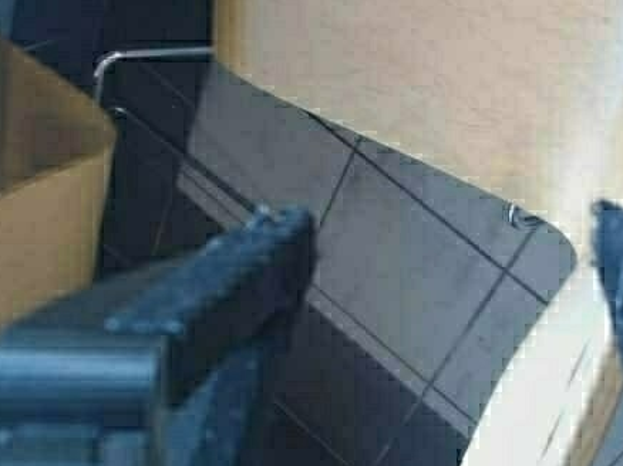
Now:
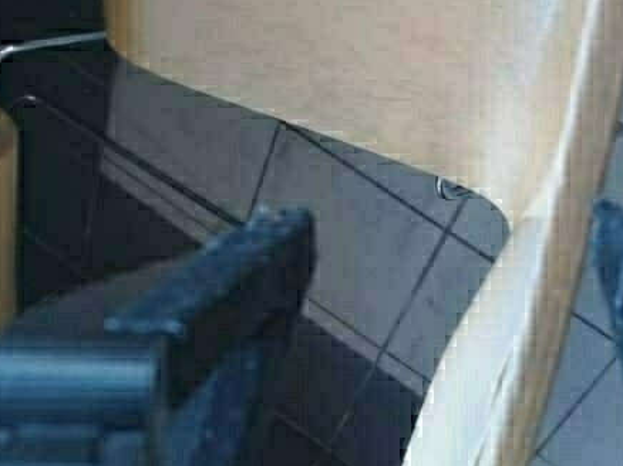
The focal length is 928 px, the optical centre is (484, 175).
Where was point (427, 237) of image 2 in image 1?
[485, 275]
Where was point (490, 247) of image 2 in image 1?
[546, 292]
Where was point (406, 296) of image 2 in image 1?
[459, 333]
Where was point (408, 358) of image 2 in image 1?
[455, 394]
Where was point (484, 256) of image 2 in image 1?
[540, 299]
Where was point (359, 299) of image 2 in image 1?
[412, 332]
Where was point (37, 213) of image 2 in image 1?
[112, 222]
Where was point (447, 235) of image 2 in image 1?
[505, 274]
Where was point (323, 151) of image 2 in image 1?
[393, 183]
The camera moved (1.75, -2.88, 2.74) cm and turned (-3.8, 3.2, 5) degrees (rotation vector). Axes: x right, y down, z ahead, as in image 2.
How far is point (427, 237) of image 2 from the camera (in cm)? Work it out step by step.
Same point in image 1: (485, 275)
Lens distortion: small
Corrected for the turn = (485, 275) rotated by (3.8, -3.2, -5) degrees = (439, 215)
Disparity in y = 215 - 237 = -22 px
Pixels from centre = 215 - 175 = 40 px
Depth = (focal length * move down - pixels from centre * move ahead) / disparity = (928 * (-2.88) - 40 * 2.74) / (-22) = (-2672.64 - 109.6) / (-22) = -2782.24 / (-22) = 126.5 cm
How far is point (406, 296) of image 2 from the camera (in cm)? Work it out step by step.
Same point in image 1: (459, 333)
Lens distortion: small
Corrected for the turn = (459, 333) rotated by (3.8, -3.2, -5) degrees = (419, 274)
Disparity in y = 274 - 296 = -22 px
Pixels from centre = 274 - 175 = 99 px
Depth = (focal length * move down - pixels from centre * move ahead) / disparity = (928 * (-2.88) - 99 * 2.74) / (-22) = (-2672.64 - 271.26) / (-22) = -2943.9 / (-22) = 133.8 cm
